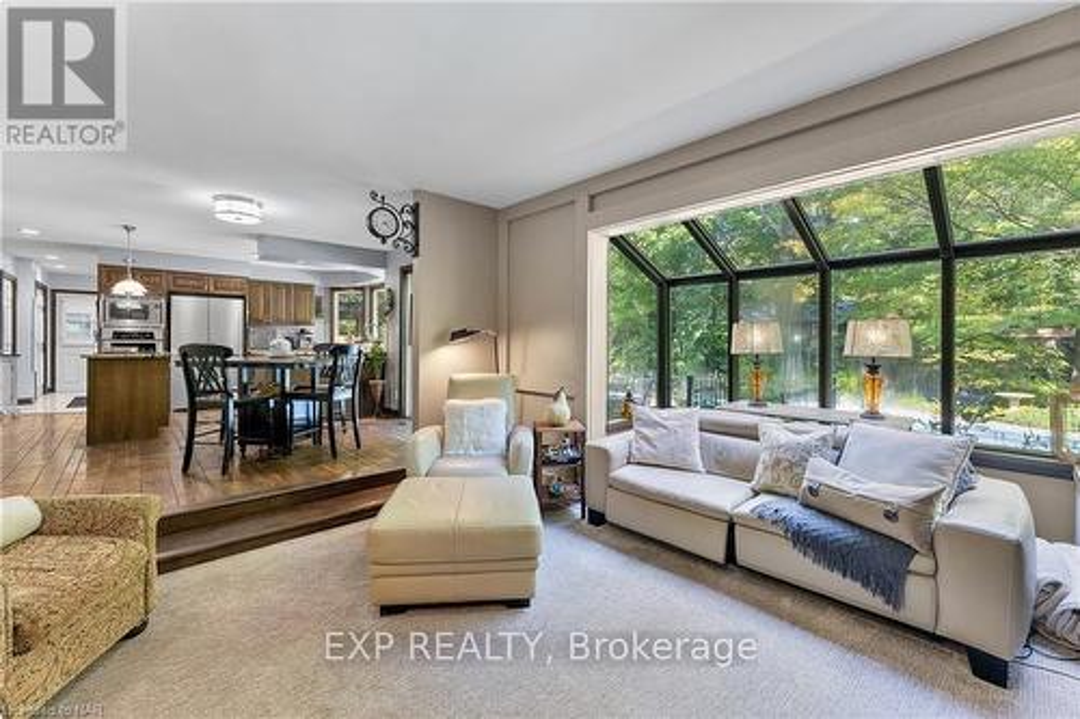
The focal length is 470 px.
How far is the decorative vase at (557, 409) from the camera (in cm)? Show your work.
Edge pixels: (559, 388), (559, 427)
Actual size ≈ 29.8 cm
Size in pixels = 427 - 388 = 39 px
Depth = focal length × actual size / size in pixels = 470 × 29.8 / 39 = 359.1 cm
